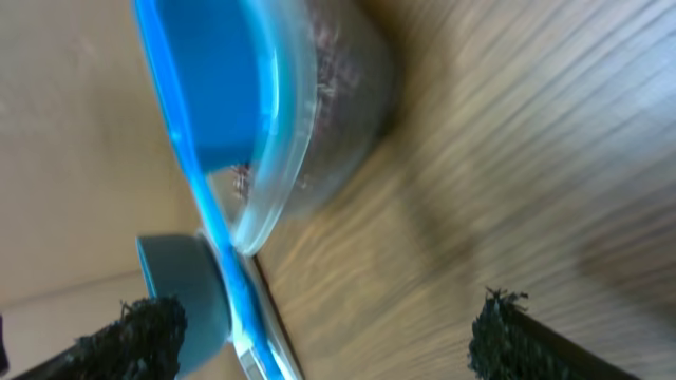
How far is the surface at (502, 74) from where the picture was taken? about 4.8 inches
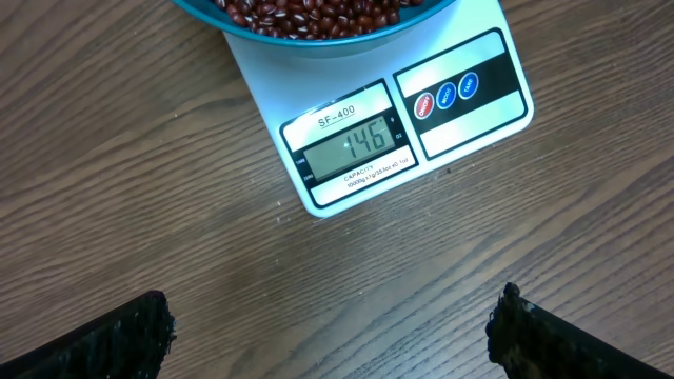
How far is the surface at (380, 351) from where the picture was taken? about 9.1 inches
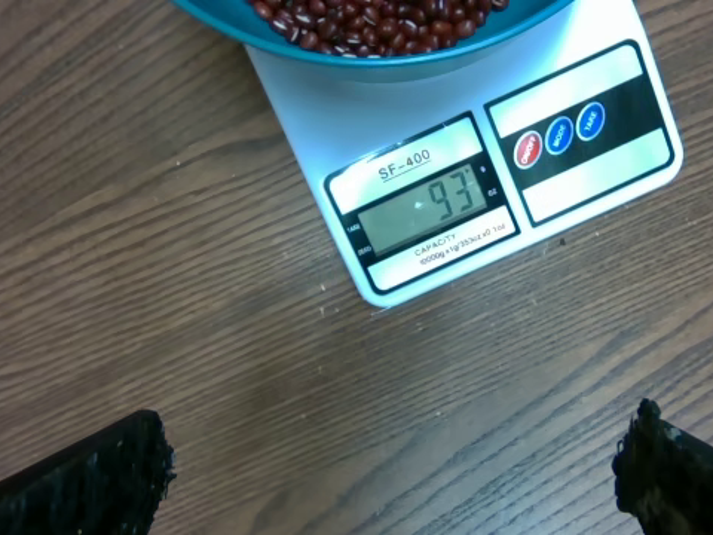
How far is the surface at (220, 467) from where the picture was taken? about 9.3 inches
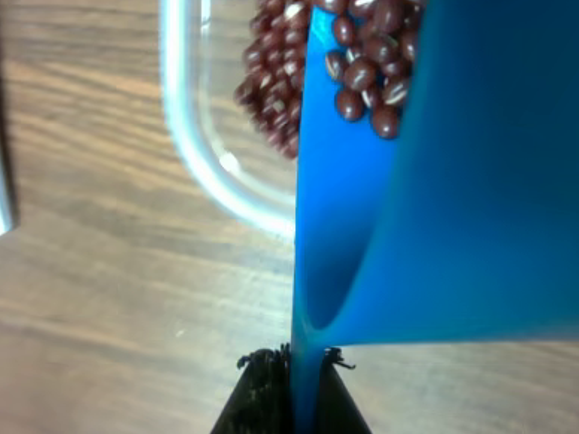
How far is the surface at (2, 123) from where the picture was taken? about 10.6 inches
